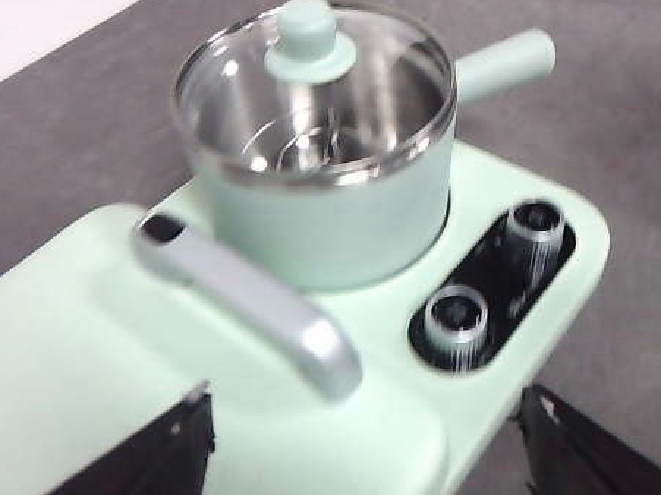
Operator: Which one is less deep in the scene, the spot at pixel <57, 22> or the spot at pixel <329, 333>?
Robot: the spot at pixel <329, 333>
Operator: Is the spot at pixel <415, 476> out past 0.2 m from the camera? Reply YES or NO.
Robot: YES
Operator: For the spot at pixel <156, 25> and the spot at pixel <522, 205>, whose distance to the camera is larger?
Robot: the spot at pixel <156, 25>
Operator: Which of the spot at pixel <383, 447> and the spot at pixel <639, 368> is at the greater distance from the camera?
Robot: the spot at pixel <639, 368>
